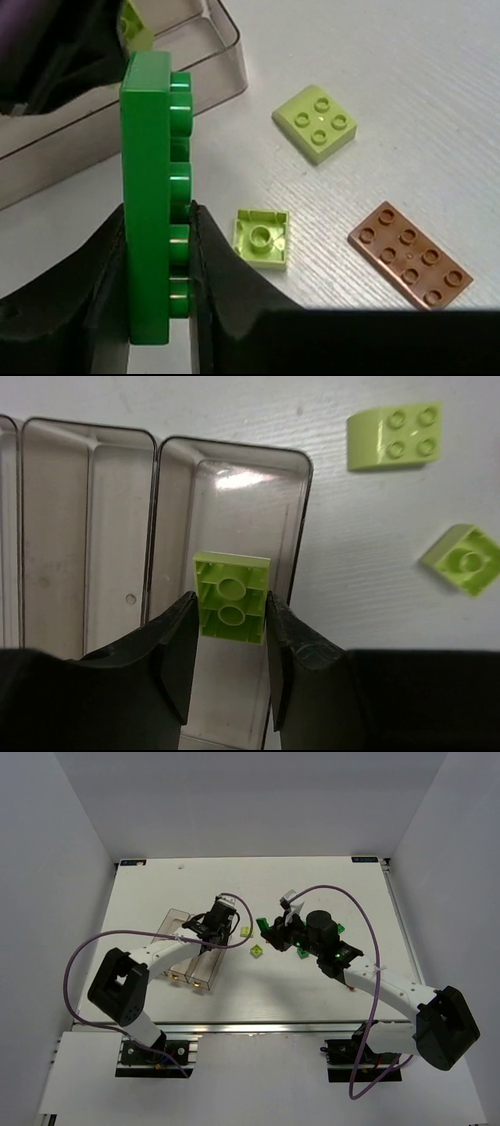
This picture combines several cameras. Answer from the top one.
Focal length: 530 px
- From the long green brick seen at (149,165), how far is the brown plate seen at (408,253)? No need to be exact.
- 24 cm
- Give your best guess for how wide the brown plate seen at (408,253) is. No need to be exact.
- 3 cm
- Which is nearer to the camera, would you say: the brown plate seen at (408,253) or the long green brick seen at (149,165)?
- The long green brick
